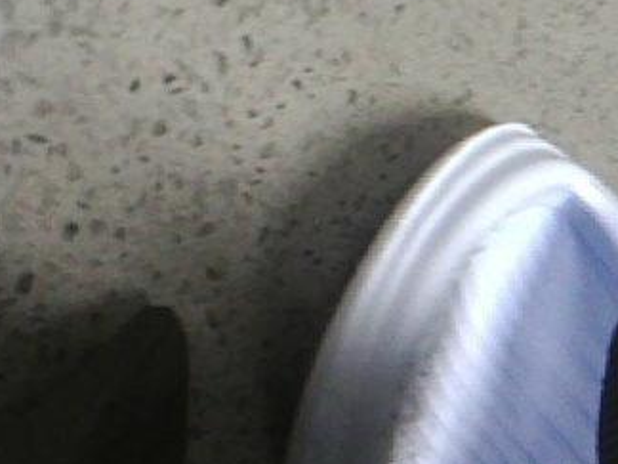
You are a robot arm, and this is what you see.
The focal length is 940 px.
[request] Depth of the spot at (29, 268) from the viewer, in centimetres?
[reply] Roughly 11.9 centimetres from the viewpoint.
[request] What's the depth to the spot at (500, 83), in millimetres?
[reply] About 187 millimetres.
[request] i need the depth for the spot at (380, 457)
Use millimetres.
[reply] Its depth is about 130 millimetres.
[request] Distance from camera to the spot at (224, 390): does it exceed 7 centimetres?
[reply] Yes.
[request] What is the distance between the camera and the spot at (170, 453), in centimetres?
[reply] 11.5 centimetres, roughly.
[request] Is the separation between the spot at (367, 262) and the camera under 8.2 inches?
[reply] Yes.
